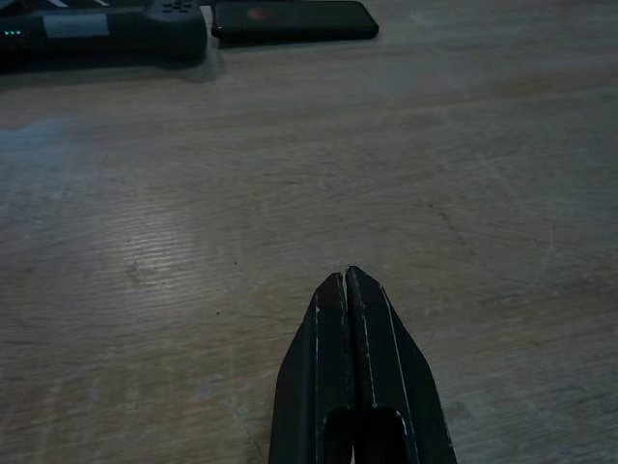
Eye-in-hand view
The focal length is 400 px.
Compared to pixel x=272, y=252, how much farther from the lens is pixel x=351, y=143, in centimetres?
Depth-wise, pixel x=351, y=143 exceeds pixel x=272, y=252 by 6.3 cm.
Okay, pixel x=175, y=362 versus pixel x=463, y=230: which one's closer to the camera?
In this photo, of pixel x=175, y=362 and pixel x=463, y=230, the one closer to the camera is pixel x=175, y=362.
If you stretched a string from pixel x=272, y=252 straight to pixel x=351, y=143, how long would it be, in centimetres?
The 3D distance between pixel x=272, y=252 and pixel x=351, y=143 comes to 9.8 cm.
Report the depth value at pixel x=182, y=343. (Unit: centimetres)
The distance from the camera to pixel x=182, y=343 is 14.6 cm.
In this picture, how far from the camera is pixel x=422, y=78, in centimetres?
In this image, the depth of pixel x=422, y=78 is roughly 30.6 cm.
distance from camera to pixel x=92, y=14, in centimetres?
By my estimate, pixel x=92, y=14 is 28.6 cm from the camera.
